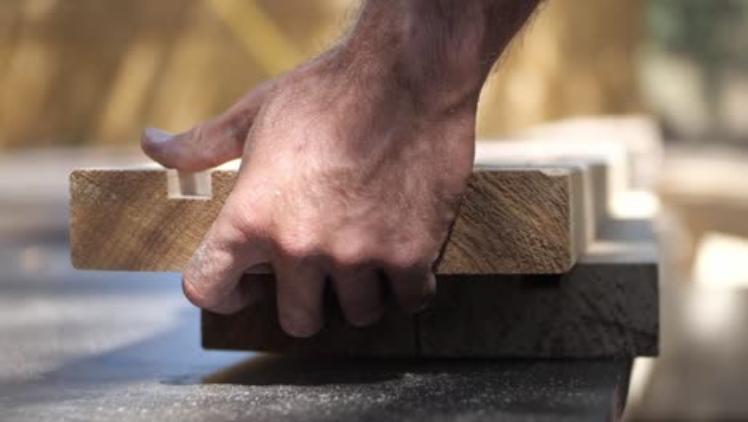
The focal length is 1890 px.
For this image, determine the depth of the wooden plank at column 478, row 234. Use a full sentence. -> In camera coordinates, the wooden plank at column 478, row 234 has a depth of 0.704 m.
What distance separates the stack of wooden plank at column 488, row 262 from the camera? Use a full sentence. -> The distance between the camera and the stack of wooden plank at column 488, row 262 comes out to 0.705 m.
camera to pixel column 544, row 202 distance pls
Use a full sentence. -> Pixel column 544, row 202 appears at a camera distance of 0.697 m.
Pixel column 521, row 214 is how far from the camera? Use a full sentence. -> Along the camera's viewing axis, pixel column 521, row 214 is 0.698 m out.
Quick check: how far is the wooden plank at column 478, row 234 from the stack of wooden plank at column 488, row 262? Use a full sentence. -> The distance of the wooden plank at column 478, row 234 from the stack of wooden plank at column 488, row 262 is about 0.011 m.
